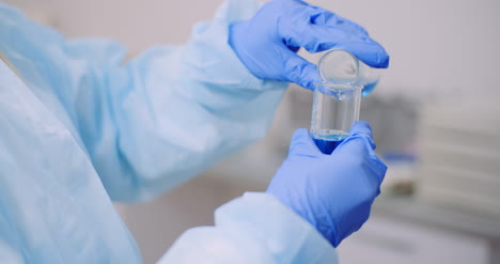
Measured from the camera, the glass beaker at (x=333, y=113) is 75.5 centimetres away.
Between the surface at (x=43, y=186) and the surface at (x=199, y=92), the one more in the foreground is the surface at (x=43, y=186).
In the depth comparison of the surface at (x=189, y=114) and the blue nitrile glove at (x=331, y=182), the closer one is the blue nitrile glove at (x=331, y=182).
